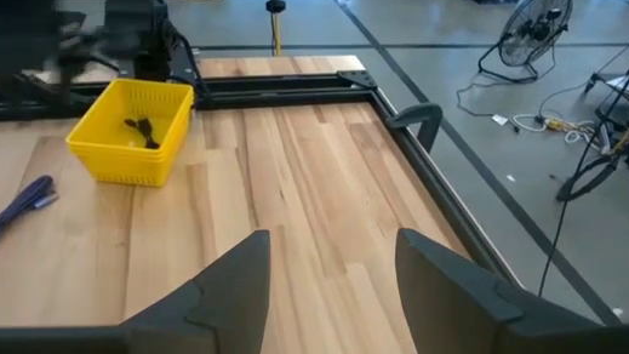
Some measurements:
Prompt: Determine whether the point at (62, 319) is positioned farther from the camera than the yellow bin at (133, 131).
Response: no

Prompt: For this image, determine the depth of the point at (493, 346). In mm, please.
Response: 64 millimeters

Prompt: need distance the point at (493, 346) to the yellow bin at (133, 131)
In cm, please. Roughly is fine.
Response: 58 centimeters

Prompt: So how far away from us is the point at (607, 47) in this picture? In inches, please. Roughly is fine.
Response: 134 inches

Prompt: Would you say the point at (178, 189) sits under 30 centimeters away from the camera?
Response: no

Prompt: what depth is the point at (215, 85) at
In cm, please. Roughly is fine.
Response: 67 centimeters

